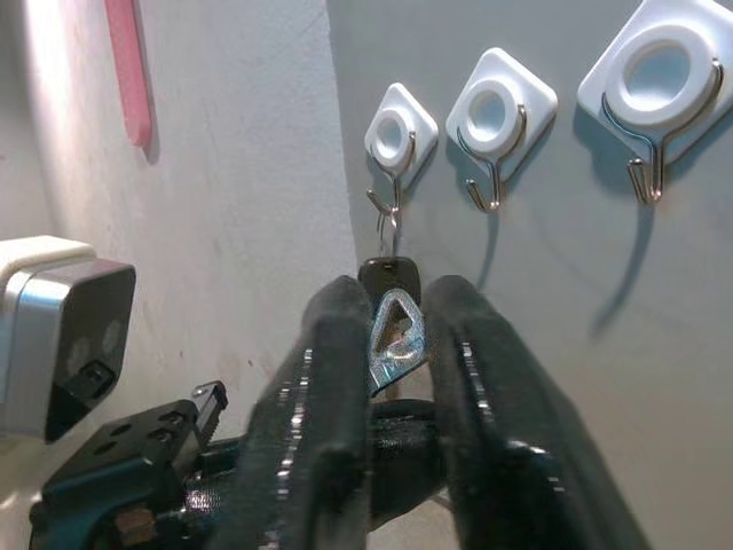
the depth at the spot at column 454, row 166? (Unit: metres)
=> 0.216 m
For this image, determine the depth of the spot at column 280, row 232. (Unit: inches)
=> 14.8 in
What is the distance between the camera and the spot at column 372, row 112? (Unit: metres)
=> 0.258 m
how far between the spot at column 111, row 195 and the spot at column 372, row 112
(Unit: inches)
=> 32.9 in
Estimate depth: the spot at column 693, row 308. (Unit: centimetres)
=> 14.6 cm
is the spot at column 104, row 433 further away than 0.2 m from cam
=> no
